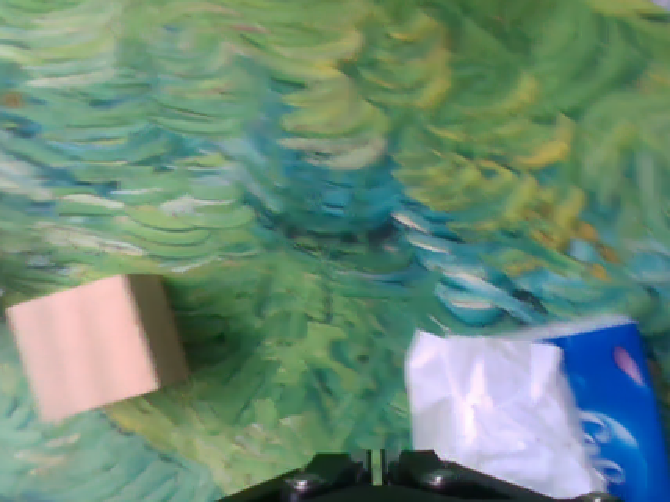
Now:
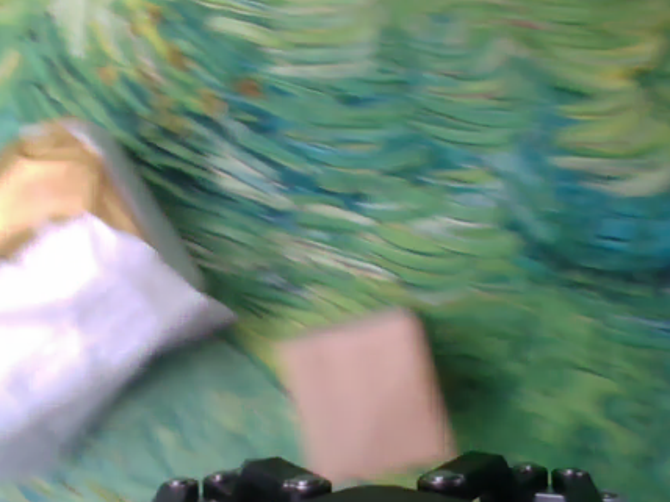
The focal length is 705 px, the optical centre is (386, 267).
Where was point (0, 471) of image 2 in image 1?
out of view
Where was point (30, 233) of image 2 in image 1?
out of view
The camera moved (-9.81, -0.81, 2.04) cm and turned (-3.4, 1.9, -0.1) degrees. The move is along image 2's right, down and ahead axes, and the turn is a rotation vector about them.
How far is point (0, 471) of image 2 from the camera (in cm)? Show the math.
Same point in image 1: out of view, so can't triangulate
Depth ≈ 34.9 cm
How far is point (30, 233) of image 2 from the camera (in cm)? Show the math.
Same point in image 1: out of view, so can't triangulate
Depth ≈ 29.1 cm
